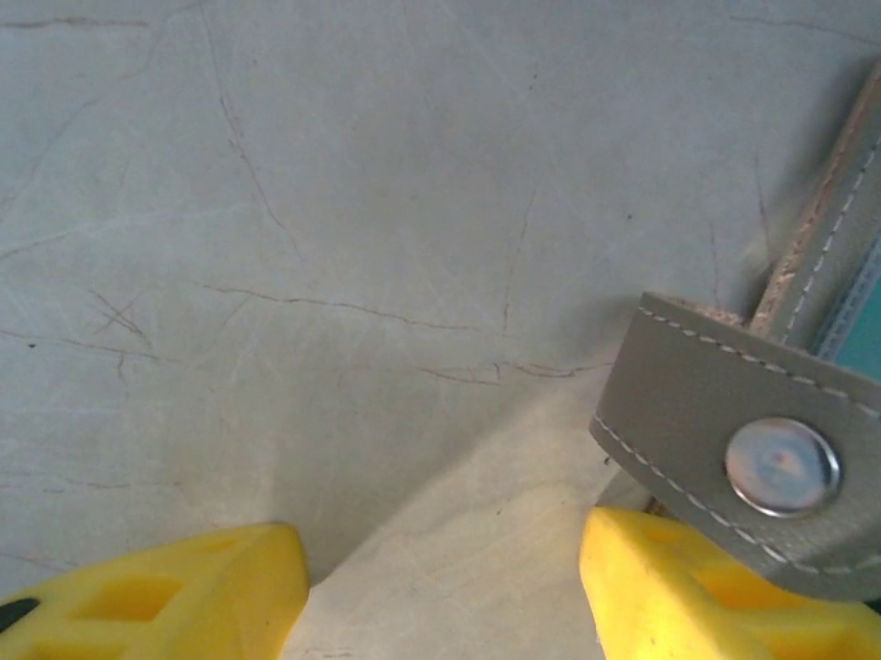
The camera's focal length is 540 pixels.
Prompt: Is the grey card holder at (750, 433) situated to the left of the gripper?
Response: Nope

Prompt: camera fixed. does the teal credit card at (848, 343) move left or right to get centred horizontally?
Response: Left

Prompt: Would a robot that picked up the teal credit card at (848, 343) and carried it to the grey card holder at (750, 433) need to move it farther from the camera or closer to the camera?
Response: Closer

